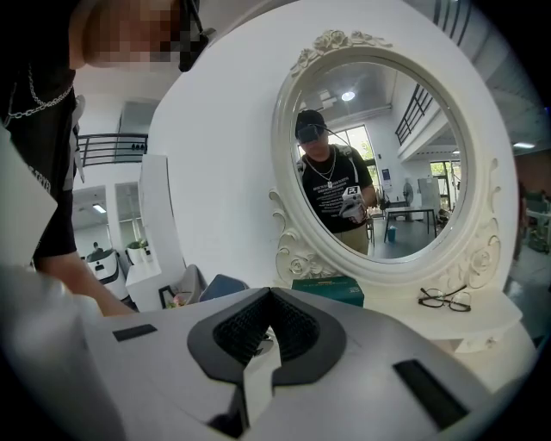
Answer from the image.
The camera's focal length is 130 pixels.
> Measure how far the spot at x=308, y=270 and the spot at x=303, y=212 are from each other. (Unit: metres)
~0.165 m
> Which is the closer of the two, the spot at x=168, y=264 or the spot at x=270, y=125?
the spot at x=270, y=125
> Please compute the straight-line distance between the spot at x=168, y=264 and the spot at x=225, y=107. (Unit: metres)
~1.331 m
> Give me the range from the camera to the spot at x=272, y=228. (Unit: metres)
~0.441 m
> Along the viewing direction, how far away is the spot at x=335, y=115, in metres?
~0.263 m
